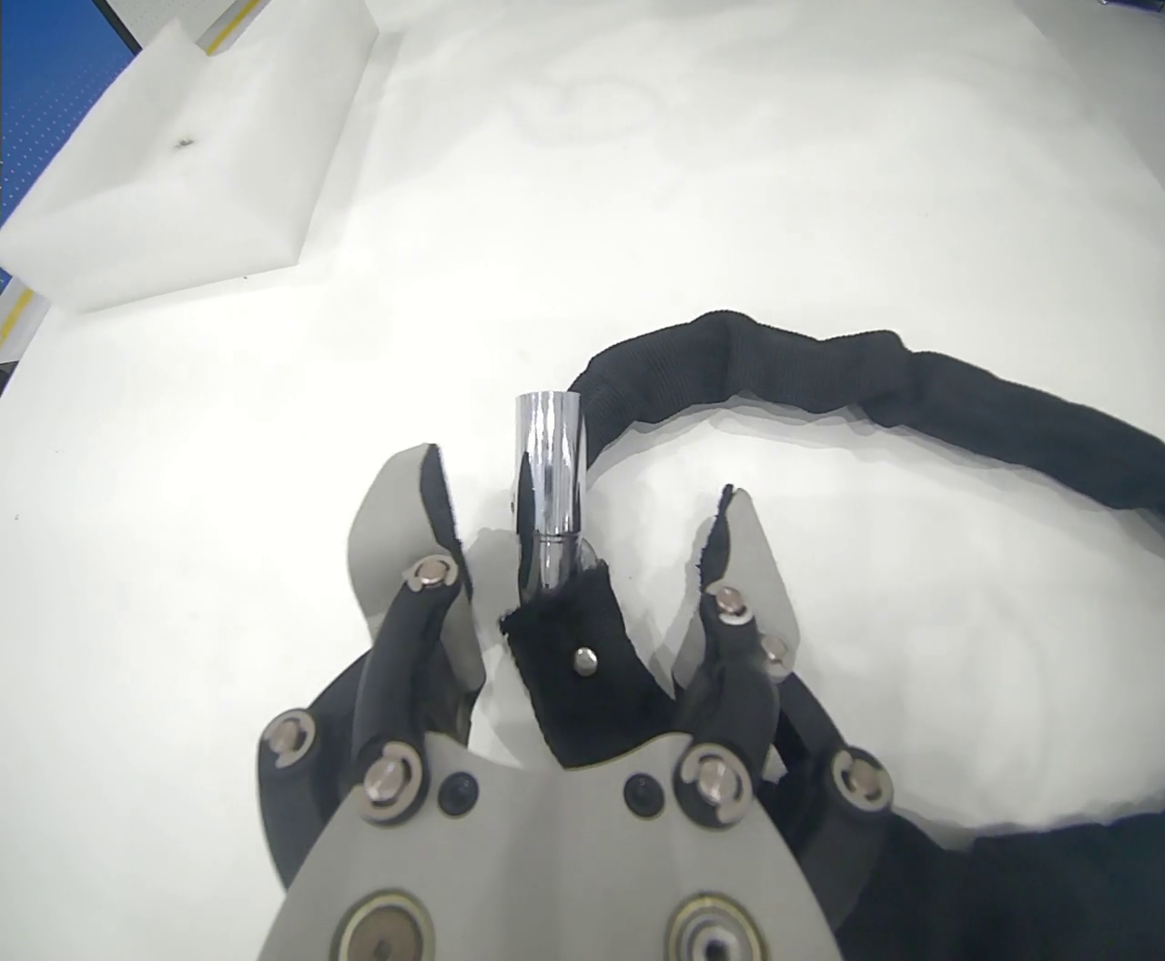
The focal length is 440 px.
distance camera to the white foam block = 18 centimetres
